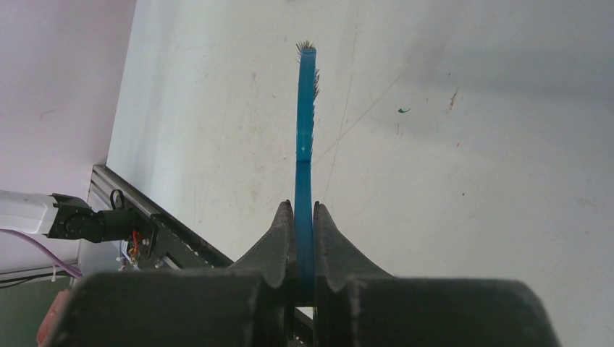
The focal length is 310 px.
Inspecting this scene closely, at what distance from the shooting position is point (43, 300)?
3.006 ft

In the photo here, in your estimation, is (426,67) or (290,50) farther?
(290,50)

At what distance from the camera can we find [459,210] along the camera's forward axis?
10.67 inches

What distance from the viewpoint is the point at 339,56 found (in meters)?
0.362

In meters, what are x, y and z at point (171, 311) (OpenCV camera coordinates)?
(-0.014, 0.014, 0.031)

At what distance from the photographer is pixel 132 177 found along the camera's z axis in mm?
693

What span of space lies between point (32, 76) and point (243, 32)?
0.564 meters

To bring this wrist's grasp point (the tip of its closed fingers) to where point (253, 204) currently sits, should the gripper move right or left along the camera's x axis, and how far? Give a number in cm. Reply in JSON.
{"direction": "left", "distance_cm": 7.6}

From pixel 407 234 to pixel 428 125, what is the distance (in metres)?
0.105

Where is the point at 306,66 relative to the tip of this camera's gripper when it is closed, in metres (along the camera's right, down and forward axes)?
(0.000, -0.080, 0.033)

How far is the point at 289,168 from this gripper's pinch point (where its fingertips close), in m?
0.251

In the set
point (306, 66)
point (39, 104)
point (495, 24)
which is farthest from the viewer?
point (39, 104)

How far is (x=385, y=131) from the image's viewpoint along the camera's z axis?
12.58 inches

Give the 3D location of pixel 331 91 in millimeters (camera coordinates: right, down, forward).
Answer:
(26, -96, 365)

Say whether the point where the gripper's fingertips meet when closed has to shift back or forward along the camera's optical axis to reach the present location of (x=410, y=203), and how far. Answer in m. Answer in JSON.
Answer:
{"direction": "forward", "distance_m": 0.149}

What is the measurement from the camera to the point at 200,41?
0.550m

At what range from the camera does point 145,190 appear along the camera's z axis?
2.124ft

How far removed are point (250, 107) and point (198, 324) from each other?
1.459ft

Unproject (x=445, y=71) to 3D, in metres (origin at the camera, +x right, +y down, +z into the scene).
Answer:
(0.125, -0.094, 0.286)

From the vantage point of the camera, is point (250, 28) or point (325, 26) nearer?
point (325, 26)

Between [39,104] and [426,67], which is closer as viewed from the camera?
[426,67]

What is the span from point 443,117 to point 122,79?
2.570 ft

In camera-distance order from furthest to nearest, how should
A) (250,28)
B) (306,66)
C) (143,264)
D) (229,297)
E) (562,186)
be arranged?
(143,264) > (250,28) > (562,186) > (306,66) > (229,297)

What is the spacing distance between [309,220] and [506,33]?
0.254 m

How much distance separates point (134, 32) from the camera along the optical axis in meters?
0.738

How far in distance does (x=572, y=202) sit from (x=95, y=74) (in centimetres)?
95.6

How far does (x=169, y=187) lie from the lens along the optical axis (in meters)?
0.585
